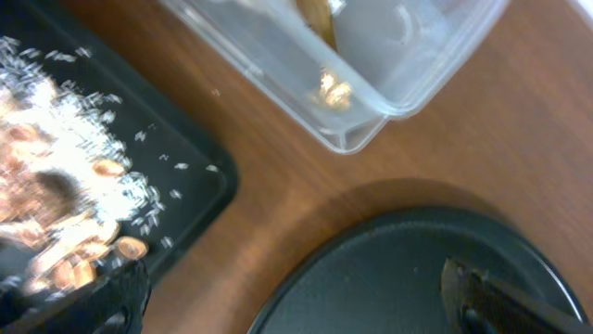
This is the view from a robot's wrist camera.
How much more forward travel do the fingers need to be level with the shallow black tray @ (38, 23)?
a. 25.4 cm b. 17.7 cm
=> b.
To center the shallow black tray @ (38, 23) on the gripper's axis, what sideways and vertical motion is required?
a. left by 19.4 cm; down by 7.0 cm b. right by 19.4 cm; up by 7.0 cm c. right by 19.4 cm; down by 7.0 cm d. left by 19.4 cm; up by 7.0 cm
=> d.
